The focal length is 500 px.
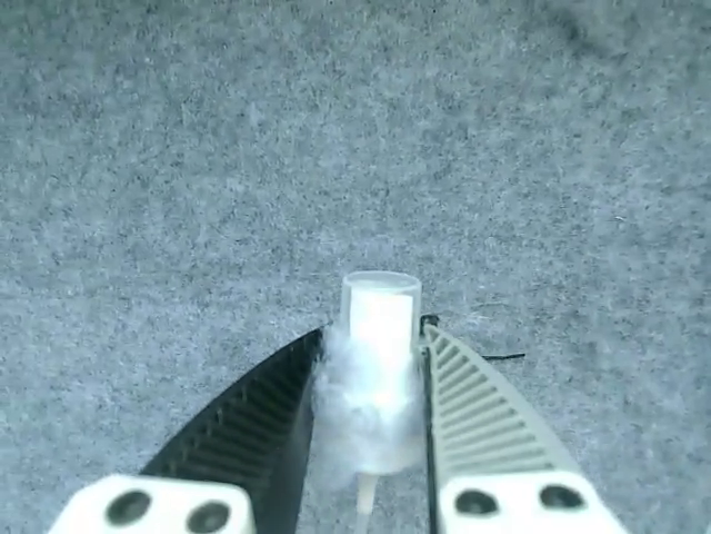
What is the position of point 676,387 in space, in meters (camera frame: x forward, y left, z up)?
(0.195, -0.124, -0.047)

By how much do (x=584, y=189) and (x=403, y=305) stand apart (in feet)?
0.34

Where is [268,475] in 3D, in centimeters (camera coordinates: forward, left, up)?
(8.6, 1.5, -3.6)

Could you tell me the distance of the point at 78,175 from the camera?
0.742ft

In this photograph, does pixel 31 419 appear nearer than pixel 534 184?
No

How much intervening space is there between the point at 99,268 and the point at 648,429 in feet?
0.80

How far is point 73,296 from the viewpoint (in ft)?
0.78

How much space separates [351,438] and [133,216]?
155mm

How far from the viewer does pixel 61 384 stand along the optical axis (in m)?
0.25

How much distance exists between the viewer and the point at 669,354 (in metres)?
0.19

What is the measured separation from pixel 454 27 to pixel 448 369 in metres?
0.13

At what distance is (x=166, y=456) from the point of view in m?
0.09

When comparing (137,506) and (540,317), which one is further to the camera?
(540,317)

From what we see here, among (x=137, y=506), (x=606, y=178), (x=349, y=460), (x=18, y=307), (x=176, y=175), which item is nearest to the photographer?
(x=137, y=506)

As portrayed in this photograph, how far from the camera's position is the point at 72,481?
0.26 m

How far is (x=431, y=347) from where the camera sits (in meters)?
0.13

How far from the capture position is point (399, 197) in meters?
0.20

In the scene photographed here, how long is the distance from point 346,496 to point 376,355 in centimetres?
13.5

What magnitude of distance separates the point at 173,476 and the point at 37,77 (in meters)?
0.21

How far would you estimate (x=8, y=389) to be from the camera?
0.25m

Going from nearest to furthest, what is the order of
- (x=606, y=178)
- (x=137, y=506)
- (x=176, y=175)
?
(x=137, y=506)
(x=606, y=178)
(x=176, y=175)

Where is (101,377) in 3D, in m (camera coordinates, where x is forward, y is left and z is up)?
(0.243, 0.122, -0.053)

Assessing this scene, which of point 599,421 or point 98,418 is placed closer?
point 599,421
